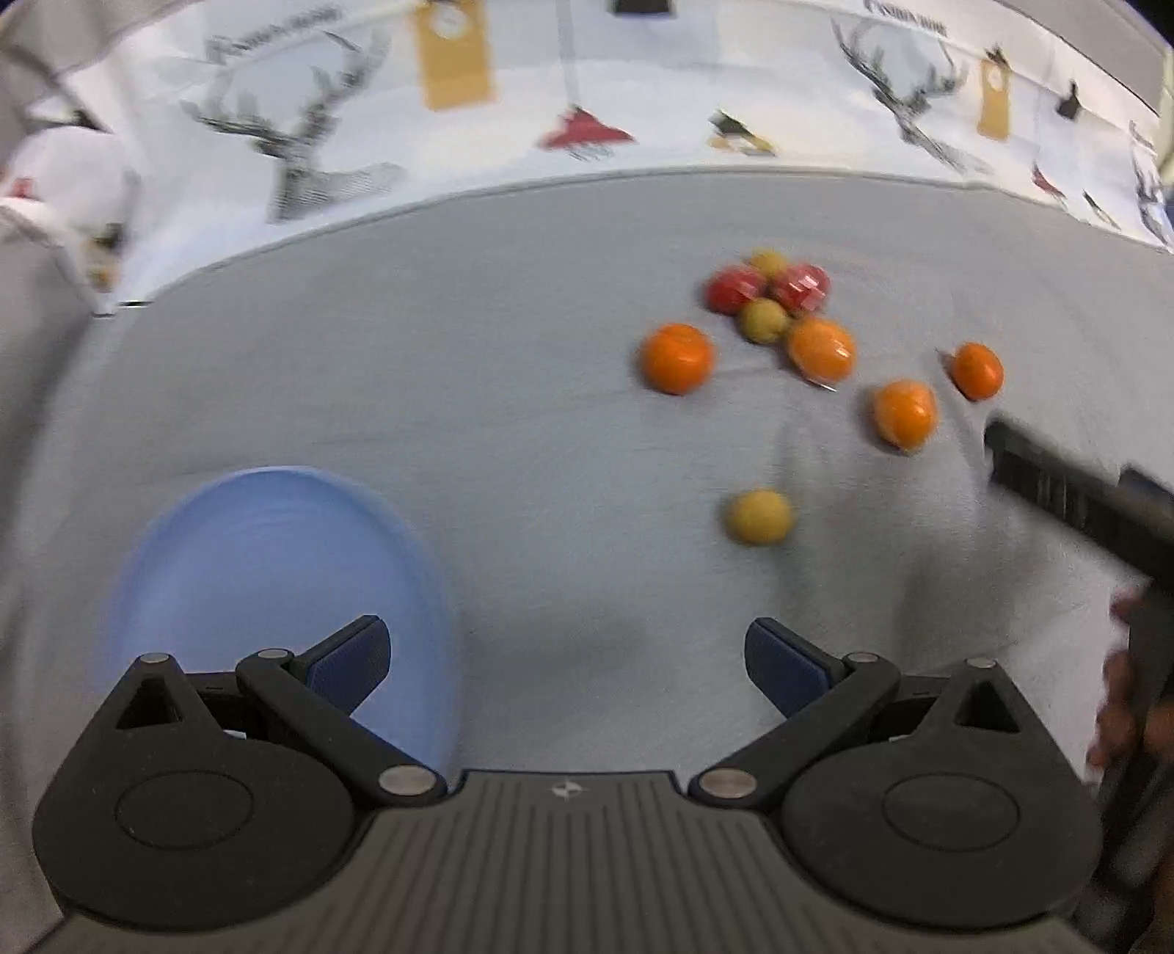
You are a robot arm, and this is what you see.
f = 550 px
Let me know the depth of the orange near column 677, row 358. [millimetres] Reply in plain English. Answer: The camera is separated from the orange near column 677, row 358 by 266 mm.
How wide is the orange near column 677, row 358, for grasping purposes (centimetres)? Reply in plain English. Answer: The real width of the orange near column 677, row 358 is roughly 4 cm.
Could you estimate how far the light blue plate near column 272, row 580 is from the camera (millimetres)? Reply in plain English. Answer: The depth of the light blue plate near column 272, row 580 is 232 mm.
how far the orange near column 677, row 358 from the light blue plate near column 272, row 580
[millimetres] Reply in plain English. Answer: distance from the orange near column 677, row 358 to the light blue plate near column 272, row 580 is roughly 228 mm
